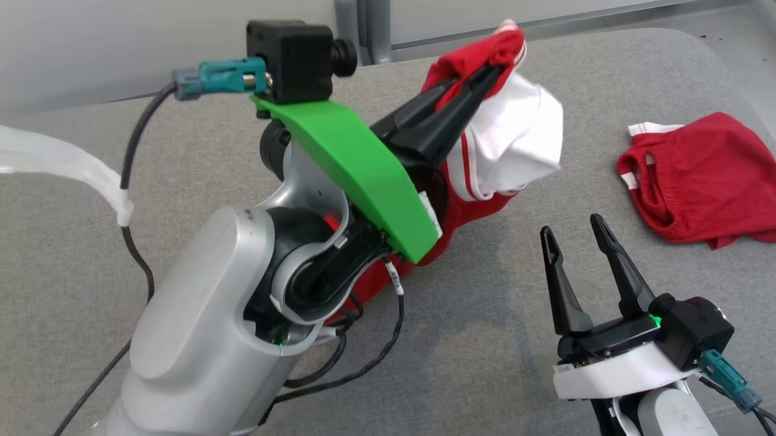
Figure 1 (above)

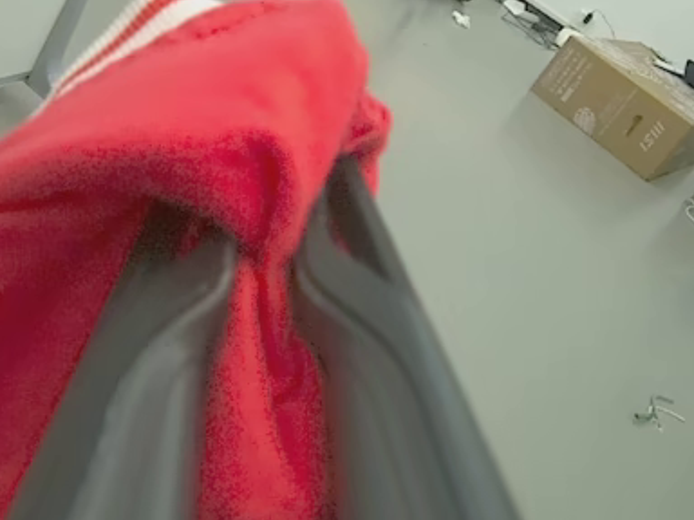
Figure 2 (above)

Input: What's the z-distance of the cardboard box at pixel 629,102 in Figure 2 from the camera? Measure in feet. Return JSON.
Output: {"answer_ft": 9.8}
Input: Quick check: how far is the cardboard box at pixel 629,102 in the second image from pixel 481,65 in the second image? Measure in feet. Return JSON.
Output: {"answer_ft": 1.7}
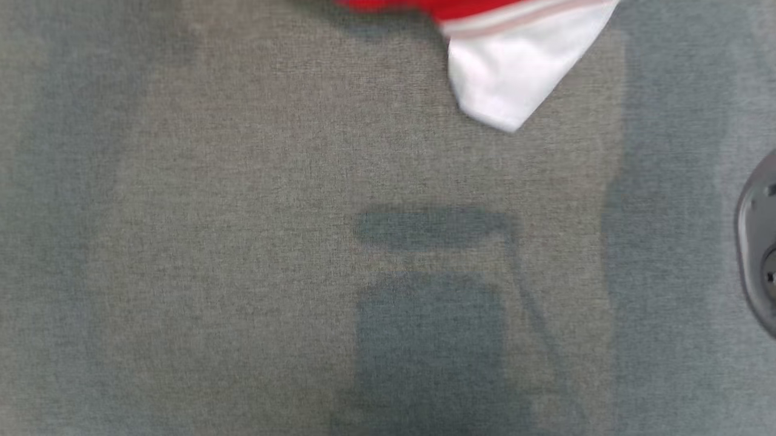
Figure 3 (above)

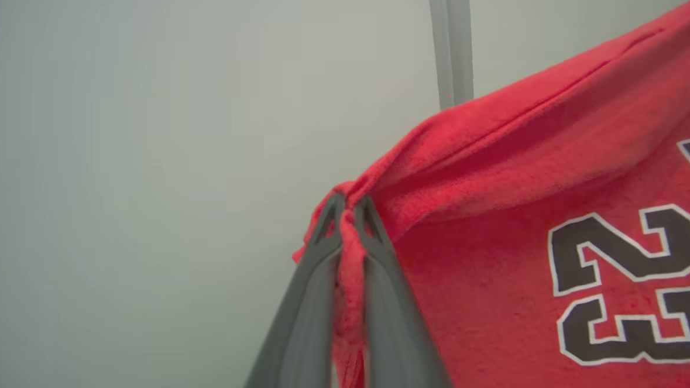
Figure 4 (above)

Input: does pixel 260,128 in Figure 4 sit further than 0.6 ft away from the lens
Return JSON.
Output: {"answer": true}
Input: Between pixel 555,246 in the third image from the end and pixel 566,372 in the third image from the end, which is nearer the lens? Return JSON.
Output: {"answer": "pixel 566,372 in the third image from the end"}
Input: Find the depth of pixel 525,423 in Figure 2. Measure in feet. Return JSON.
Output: {"answer_ft": 5.6}
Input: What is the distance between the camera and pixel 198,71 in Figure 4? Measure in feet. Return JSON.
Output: {"answer_ft": 0.9}
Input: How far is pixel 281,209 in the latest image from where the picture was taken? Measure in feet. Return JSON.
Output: {"answer_ft": 1.3}
